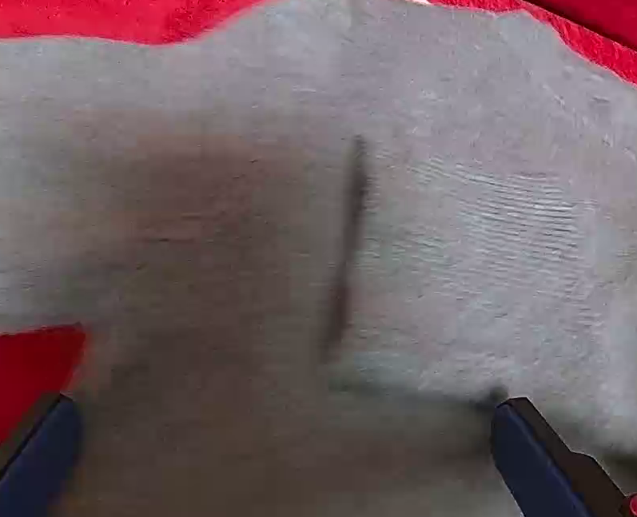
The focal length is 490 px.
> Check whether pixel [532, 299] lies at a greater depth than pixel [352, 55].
no
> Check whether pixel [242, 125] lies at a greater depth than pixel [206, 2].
no
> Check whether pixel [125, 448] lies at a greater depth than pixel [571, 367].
no
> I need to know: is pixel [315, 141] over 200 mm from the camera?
no
